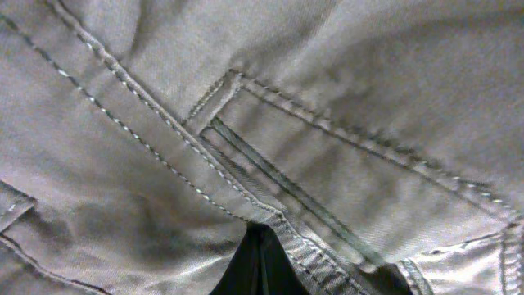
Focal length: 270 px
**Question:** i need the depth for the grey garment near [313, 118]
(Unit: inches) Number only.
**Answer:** 2.9

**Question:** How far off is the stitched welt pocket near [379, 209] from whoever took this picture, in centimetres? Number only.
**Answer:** 7.9

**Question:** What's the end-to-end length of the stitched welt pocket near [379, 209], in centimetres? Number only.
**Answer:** 8.7

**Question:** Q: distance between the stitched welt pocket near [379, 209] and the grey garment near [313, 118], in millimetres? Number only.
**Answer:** 34

